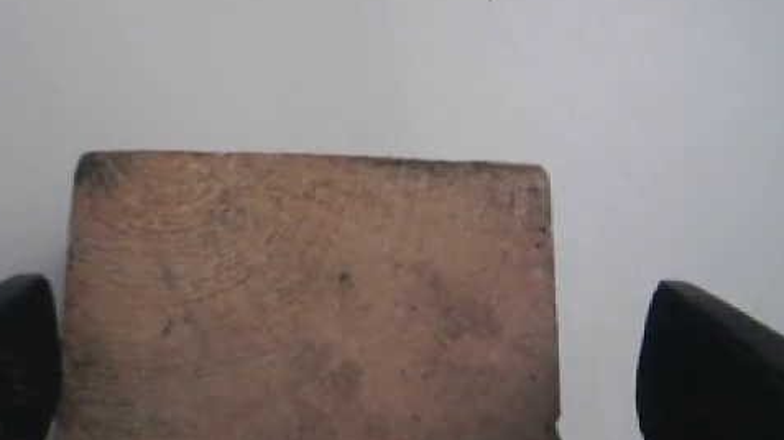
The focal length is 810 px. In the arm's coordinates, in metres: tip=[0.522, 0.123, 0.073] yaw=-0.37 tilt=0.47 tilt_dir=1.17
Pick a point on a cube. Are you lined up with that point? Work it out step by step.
Cube: pixel (308, 366)
Going straight down, the gripper lands at: (349, 373)
Gap right in the picture ≈ -0.006 m
Gap up in the picture ≈ 0.001 m
Picture right, in the arm's axes = (cos(yaw), sin(yaw)) = (cos(-0.37), sin(-0.37)) = (0.932, -0.362)
Picture up, in the arm's axes = (-sin(yaw), cos(yaw)) = (0.362, 0.932)
Move = gap right × picture right + gap up × picture up = -0.006 × (0.932, -0.362) + 0.001 × (0.362, 0.932) = (-0.005, 0.003) m
New position = tip + move = (0.522, 0.123) + (-0.005, 0.003) = (0.517, 0.126) m
Distance to move = √((-0.005)² + 0.003²) = 0.006 m
Lined up (within 0.02 m)? 0.006 < 0.02, so yes
